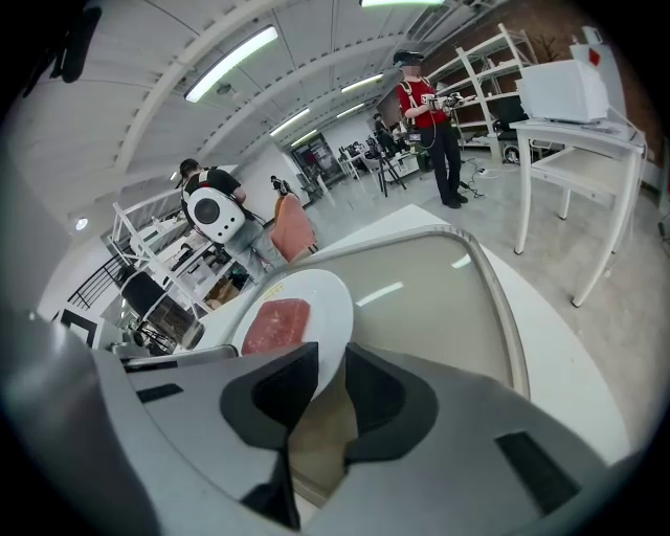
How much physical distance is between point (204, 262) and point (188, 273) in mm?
241

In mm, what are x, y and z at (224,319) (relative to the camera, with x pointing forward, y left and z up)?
(310, 251, -125)

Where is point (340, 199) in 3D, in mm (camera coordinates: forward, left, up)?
(3778, -158, 1637)

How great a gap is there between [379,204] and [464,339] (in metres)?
2.563

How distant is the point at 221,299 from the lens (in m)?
1.664

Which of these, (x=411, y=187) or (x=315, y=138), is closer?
(x=411, y=187)

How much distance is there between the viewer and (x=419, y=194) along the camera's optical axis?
195.9cm

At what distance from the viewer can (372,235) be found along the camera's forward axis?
0.818 feet

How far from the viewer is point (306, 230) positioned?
1673mm

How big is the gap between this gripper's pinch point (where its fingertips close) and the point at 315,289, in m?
0.056

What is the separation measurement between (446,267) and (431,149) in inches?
63.87

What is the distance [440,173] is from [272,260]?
178.5 cm

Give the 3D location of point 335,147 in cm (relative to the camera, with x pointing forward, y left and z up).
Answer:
(450.2, -3.8, 387.3)

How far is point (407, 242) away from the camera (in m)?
0.186

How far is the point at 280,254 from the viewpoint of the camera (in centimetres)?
146.5

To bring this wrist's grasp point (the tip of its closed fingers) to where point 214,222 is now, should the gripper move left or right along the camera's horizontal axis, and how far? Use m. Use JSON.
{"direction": "left", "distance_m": 0.871}

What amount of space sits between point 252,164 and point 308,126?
86.02 inches

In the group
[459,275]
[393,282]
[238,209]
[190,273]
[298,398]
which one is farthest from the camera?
[190,273]

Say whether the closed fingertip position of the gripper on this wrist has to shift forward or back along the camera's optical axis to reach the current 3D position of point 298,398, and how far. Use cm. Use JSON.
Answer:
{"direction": "back", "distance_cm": 3.1}

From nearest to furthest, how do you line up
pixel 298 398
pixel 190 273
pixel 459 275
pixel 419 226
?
pixel 298 398
pixel 459 275
pixel 419 226
pixel 190 273

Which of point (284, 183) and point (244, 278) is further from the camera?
point (284, 183)

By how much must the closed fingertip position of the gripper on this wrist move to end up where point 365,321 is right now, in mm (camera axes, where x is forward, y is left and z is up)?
(31, -35, 2)

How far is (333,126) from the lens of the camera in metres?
4.186

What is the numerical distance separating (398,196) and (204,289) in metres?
2.862

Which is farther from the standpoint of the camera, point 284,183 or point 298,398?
point 284,183

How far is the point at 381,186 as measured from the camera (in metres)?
2.745

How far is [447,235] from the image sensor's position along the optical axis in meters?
0.157
